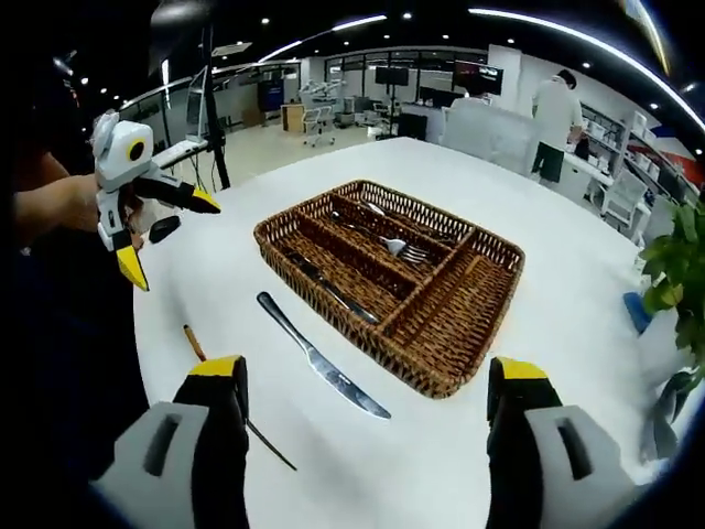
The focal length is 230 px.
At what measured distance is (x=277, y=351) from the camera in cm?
23.9

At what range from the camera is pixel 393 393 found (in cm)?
20.8

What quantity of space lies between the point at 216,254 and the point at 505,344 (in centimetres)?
48.4

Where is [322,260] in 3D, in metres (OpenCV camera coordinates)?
(-0.065, 0.005, 0.348)

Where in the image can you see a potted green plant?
(678, 265)

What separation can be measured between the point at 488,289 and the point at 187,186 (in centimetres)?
43.8

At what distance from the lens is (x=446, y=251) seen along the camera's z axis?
0.309 metres

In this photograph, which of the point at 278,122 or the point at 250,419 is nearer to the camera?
the point at 250,419

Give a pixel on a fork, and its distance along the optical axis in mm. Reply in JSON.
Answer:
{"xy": [402, 246], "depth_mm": 354}

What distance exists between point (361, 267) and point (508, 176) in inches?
32.21

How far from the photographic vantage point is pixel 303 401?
196mm

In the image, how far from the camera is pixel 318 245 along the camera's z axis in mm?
371

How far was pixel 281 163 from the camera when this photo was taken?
9.546 ft

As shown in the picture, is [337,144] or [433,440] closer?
[433,440]

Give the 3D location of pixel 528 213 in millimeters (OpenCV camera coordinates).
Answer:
(470, -127, 545)

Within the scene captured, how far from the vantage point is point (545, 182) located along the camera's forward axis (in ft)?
6.091

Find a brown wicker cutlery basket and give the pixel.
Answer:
(443, 369)

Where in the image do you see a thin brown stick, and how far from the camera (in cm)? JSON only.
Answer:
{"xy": [272, 446], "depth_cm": 15.4}

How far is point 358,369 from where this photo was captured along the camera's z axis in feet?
0.749

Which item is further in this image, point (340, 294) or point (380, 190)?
point (380, 190)

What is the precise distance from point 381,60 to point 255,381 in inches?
243.84
